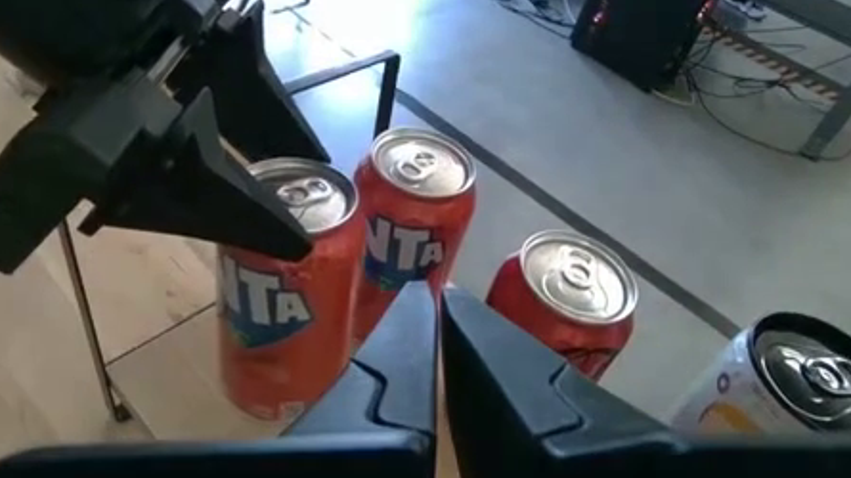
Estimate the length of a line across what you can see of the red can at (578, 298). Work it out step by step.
Physical size ~ 6.0 cm
Opposite edges: (517, 254), (630, 336)
Apparent size = sqrt((630 - 517)**2 + (336 - 254)**2) = 140 px
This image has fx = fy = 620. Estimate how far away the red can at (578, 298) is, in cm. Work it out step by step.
Distance from the camera = focal length * physical size / apparent size = 620 * 6.0 / 140 = 26.6 cm
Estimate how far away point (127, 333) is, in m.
0.403
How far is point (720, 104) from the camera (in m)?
2.857
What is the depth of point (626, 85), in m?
2.825
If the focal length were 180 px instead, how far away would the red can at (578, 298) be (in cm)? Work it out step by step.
Distance from the camera = focal length * physical size / apparent size = 180 * 6.0 / 140 = 7.7 cm
